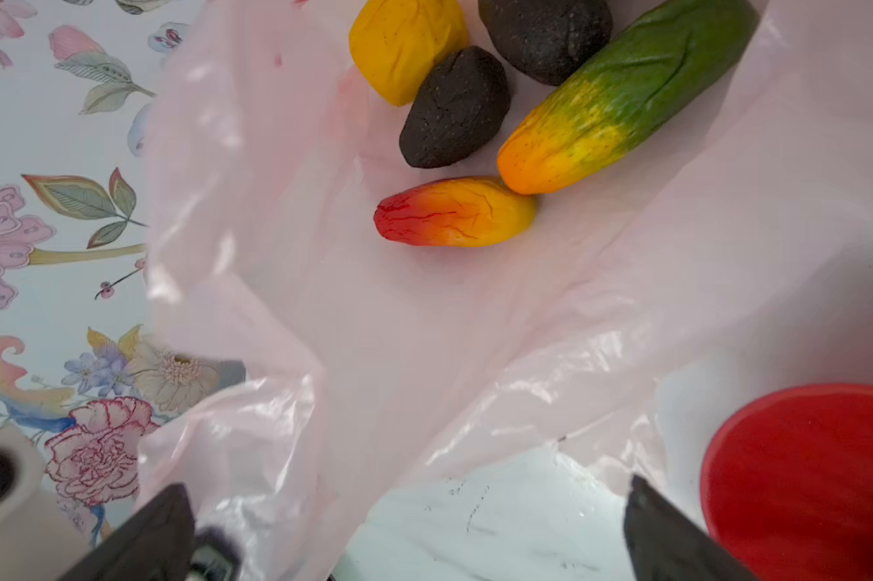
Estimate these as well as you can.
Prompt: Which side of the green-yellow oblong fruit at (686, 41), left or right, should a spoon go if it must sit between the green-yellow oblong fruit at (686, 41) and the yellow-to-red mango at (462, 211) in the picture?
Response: left

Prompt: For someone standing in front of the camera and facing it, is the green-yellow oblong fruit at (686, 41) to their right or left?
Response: left

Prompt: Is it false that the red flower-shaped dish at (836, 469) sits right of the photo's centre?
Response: no

